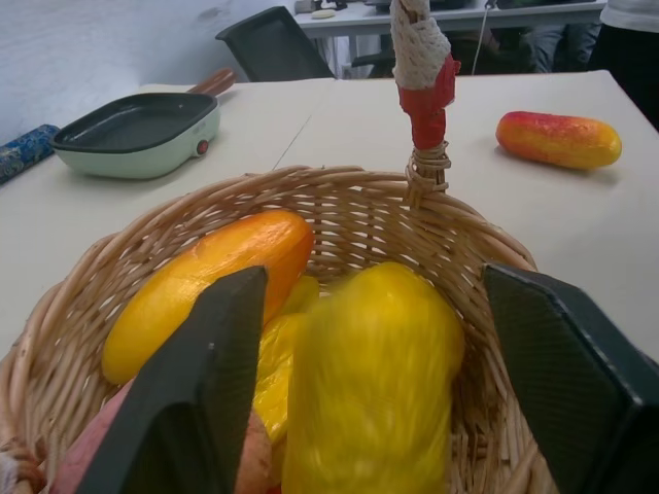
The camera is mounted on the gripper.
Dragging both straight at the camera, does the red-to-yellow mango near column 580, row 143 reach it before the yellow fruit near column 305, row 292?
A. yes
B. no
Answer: B.
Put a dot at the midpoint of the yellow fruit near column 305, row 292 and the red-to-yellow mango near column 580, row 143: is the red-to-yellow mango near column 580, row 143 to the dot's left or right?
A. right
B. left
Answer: A.
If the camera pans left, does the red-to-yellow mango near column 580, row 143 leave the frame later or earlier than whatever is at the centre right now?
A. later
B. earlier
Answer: B.
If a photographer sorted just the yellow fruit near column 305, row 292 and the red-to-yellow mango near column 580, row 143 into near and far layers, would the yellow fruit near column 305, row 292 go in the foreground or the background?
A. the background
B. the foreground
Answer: B.
